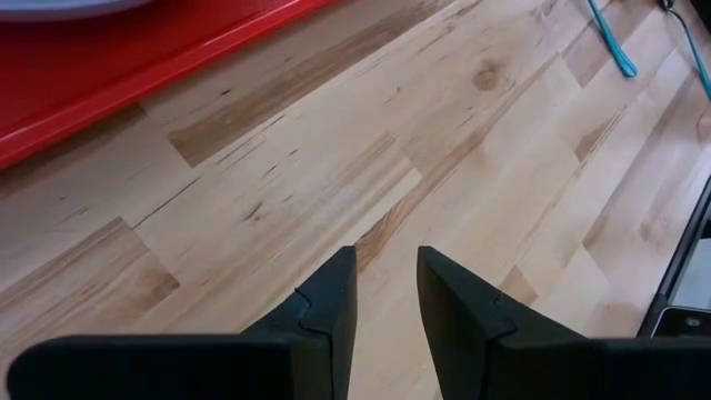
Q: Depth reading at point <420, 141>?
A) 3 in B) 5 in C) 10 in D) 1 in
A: C)
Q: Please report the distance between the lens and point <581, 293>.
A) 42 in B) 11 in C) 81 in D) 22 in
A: B)
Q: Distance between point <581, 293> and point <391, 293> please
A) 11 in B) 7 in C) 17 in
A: B)
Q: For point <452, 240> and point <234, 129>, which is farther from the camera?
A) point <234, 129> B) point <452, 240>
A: B)
